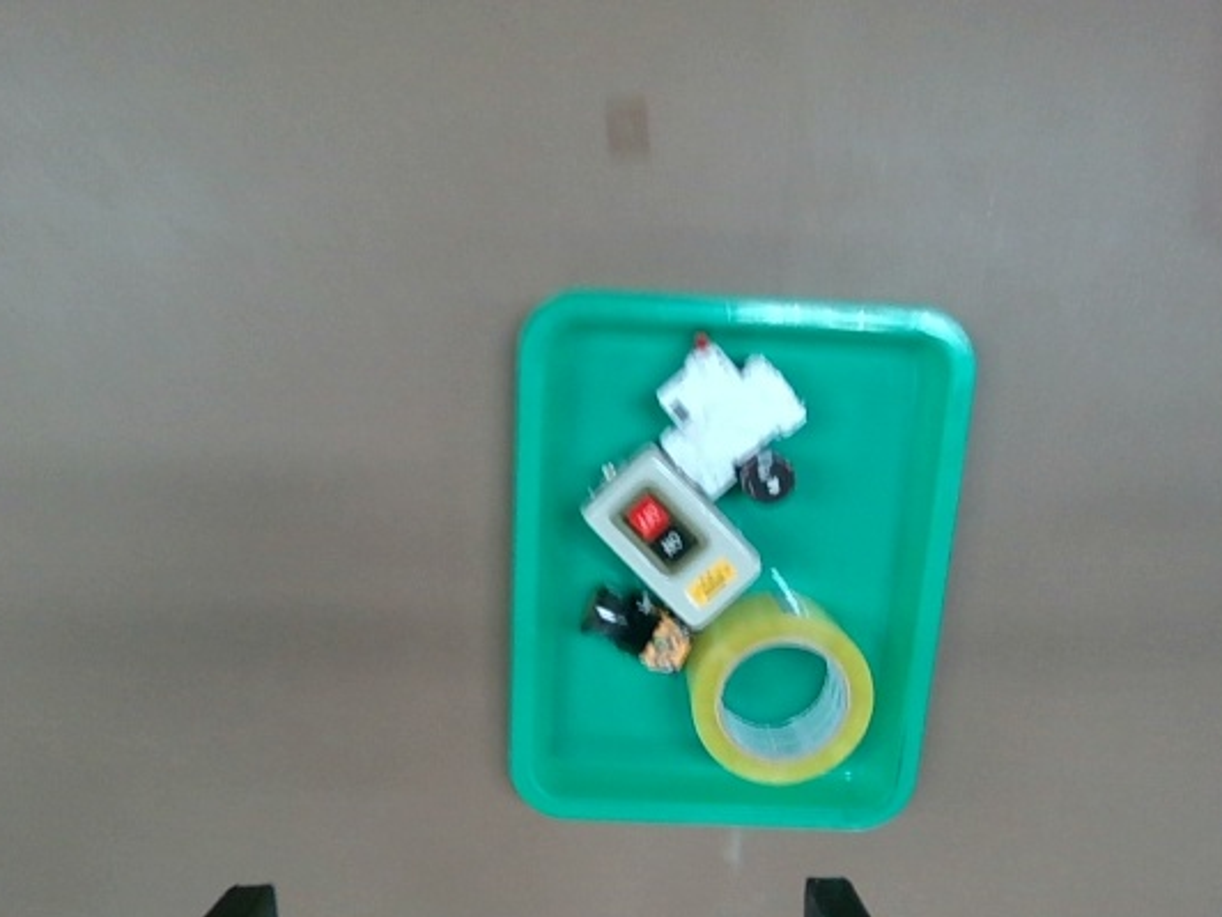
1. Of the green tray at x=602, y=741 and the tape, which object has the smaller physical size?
The tape
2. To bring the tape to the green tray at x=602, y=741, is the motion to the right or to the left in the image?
Left
